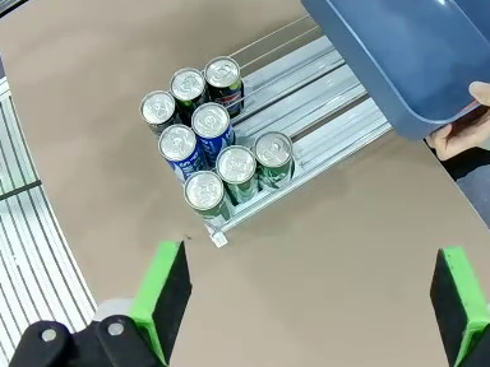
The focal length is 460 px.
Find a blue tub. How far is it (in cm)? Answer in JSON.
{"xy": [419, 19], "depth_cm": 58.6}
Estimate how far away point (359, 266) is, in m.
0.675
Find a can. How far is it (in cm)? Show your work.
Location: (236, 161)
Edge pixels: (223, 180), (255, 165)
Size in pixels = √((255 - 223)² + (180 - 165)²) = 35 px
Actual size ≈ 4.6 cm
Distance = focal length · actual size / size in pixels = 460 · 4.6 / 35 = 60.5 cm
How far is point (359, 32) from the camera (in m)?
0.579
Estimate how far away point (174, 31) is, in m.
0.822
